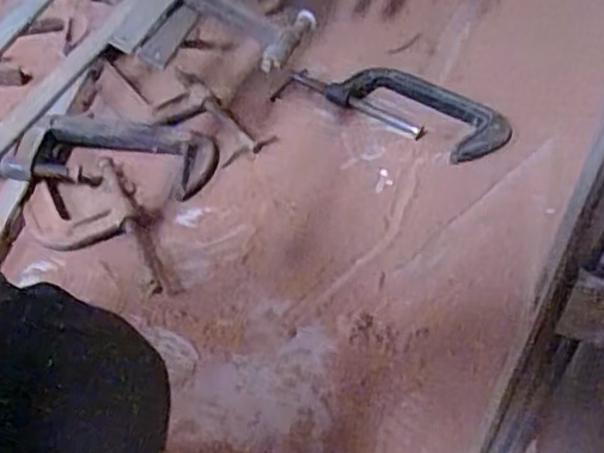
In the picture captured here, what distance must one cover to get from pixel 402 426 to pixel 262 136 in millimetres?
442

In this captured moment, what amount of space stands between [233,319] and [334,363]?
11.5 cm

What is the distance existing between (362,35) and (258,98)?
10.34 inches

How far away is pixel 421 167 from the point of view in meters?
0.950

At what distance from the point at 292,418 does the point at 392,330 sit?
5.60 inches

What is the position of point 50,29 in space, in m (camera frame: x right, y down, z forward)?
(-0.369, -0.290, 1.142)

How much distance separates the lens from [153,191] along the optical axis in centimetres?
91.8

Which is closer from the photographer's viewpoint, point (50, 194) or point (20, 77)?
point (50, 194)

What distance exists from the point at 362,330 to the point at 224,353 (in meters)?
0.141

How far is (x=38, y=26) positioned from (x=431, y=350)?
78.8 cm

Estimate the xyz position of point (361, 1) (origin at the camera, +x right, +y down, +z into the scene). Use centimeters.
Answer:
(9.3, -34.8, 119.3)

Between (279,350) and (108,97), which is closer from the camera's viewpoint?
(279,350)

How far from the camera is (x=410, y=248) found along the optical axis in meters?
0.846

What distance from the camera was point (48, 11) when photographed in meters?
1.163

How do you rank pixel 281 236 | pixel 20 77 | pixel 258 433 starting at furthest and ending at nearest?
1. pixel 20 77
2. pixel 281 236
3. pixel 258 433

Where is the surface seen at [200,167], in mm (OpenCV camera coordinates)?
(-125, -72, 944)

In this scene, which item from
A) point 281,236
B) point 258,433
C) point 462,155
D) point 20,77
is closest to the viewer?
point 258,433

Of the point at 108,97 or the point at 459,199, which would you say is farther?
the point at 108,97

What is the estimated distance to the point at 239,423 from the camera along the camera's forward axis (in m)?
0.699

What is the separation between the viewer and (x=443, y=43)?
1100 millimetres

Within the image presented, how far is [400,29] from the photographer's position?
1.177 m

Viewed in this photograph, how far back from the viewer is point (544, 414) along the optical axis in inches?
20.39

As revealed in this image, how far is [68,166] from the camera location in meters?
0.918
